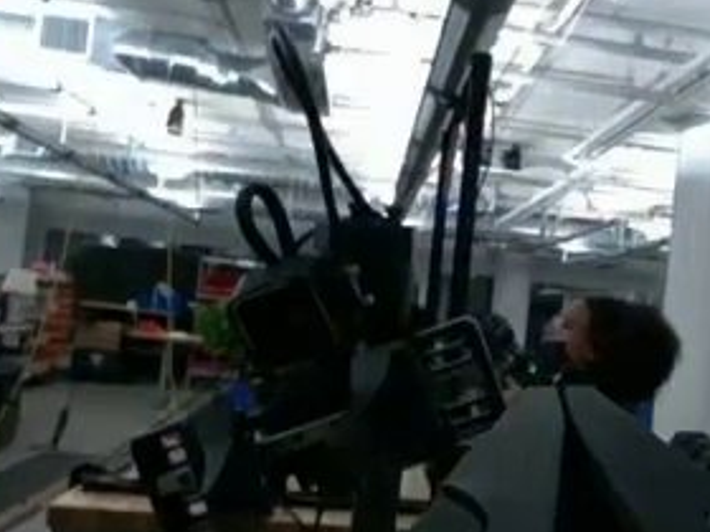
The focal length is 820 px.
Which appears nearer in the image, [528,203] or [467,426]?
[467,426]

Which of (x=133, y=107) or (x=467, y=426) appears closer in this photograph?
(x=467, y=426)

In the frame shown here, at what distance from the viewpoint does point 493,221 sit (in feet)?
17.917

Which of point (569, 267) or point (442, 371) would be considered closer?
point (442, 371)

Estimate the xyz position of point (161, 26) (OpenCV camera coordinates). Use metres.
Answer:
(-1.116, -1.417, 5.159)

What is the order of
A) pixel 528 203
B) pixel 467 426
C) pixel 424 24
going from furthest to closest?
pixel 528 203 → pixel 424 24 → pixel 467 426

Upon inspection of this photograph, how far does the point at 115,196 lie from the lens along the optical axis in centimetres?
594.5

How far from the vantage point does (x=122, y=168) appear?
5.879m

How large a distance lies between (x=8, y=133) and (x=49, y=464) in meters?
2.175

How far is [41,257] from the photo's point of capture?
596.1cm

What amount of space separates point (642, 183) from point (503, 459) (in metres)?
5.479

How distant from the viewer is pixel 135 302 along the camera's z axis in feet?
19.245

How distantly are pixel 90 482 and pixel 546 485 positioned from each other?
6.370 feet

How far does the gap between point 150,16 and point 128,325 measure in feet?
6.705

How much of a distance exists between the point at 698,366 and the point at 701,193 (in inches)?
40.86

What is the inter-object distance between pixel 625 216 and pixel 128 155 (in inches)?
131.88

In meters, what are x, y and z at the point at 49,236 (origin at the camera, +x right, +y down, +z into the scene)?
(-2.019, -0.191, 5.972)

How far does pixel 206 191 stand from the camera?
19.065 ft

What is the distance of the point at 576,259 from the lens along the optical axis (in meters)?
5.387

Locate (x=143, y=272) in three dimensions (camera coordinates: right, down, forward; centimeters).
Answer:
(-139.7, 4.8, 589.6)

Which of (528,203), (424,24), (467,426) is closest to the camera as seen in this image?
(467,426)

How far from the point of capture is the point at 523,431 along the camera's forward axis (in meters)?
0.087

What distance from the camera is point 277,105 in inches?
216.84
